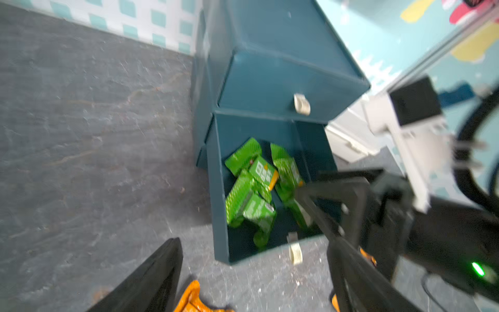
How far is the drawer @ <300, 137> from my fingertips? Answer: 259 millimetres
